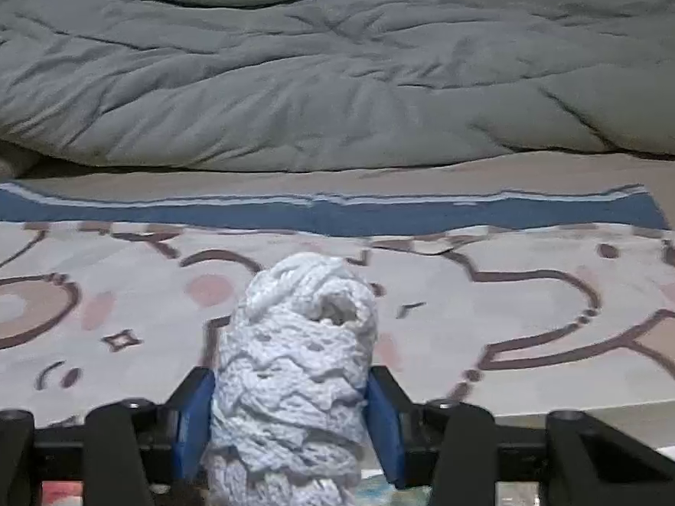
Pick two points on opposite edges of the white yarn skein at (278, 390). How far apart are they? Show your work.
Real size: about 3.5 cm
Edge pixels: (215, 384), (362, 400)
Size in the image = sqrt((362 - 215)^2 + (400 - 384)^2) = 148 px
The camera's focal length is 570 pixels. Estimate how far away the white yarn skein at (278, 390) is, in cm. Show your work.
Depth = focal length * real size / size in the image = 570 * 3.5 / 148 = 13.5 cm
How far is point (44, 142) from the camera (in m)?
0.736
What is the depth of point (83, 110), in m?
0.727
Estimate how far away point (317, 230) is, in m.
0.592
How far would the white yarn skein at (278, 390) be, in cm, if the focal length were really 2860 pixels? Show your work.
Depth = focal length * real size / size in the image = 2860 * 3.5 / 148 = 67.6 cm
